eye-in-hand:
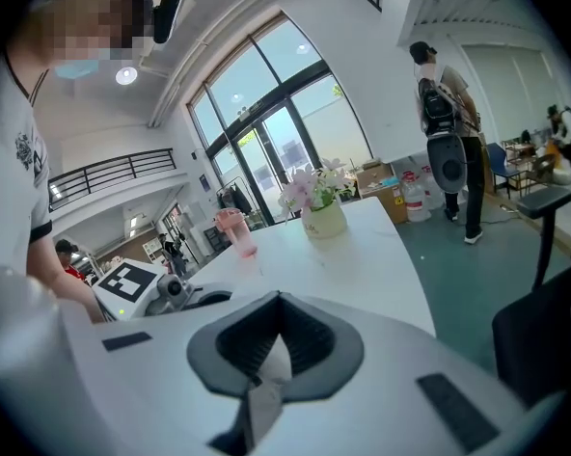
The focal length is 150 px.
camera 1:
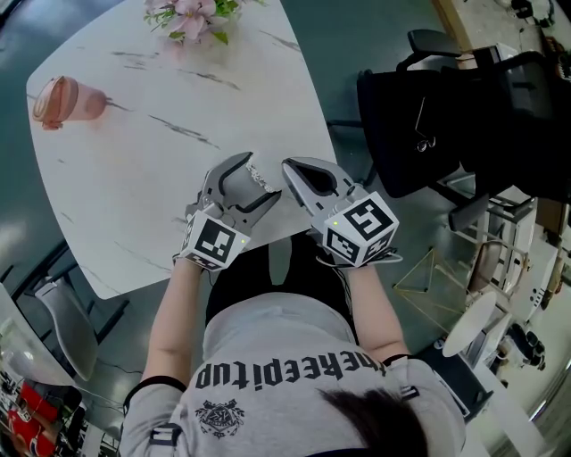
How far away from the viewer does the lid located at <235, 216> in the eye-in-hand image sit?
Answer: 46 cm.
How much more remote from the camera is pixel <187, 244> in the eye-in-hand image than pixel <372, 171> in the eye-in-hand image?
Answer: 232 cm.
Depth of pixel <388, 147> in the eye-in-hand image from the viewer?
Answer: 172 cm.
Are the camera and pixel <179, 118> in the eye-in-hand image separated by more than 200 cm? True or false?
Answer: True.
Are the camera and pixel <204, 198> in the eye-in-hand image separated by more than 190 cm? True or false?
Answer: True.
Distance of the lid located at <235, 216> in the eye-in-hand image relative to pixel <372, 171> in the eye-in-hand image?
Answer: 198 cm.
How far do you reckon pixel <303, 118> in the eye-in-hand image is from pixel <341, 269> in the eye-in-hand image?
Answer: 292 cm.
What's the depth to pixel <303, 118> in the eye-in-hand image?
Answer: 228 cm.
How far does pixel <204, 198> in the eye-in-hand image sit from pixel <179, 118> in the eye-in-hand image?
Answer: 236 cm.
